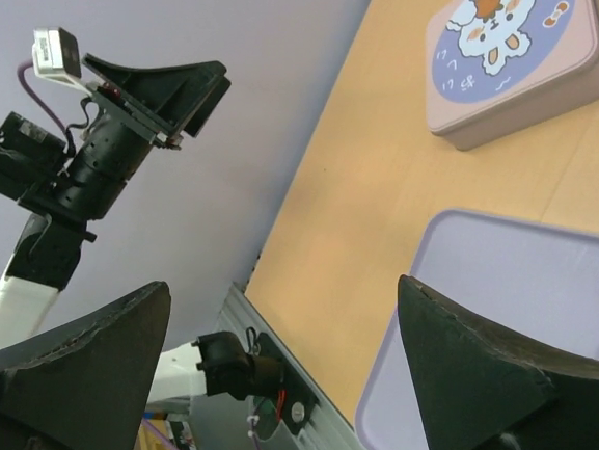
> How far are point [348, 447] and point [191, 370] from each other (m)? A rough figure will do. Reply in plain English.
Roughly 0.24 m in a straight line.
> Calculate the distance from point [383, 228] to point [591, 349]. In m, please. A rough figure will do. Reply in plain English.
Estimated: 0.30 m.
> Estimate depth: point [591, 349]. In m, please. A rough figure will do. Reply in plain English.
0.34 m, roughly.
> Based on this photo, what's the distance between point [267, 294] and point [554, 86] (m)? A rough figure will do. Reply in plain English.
0.57 m or so.
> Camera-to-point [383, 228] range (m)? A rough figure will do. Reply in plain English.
Looks like 0.59 m.
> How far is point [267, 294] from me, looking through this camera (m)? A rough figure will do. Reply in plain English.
It's 0.78 m away.
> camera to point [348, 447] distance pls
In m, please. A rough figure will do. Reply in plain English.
The depth is 0.52 m.
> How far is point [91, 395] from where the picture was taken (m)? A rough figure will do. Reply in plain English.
Its depth is about 0.09 m.
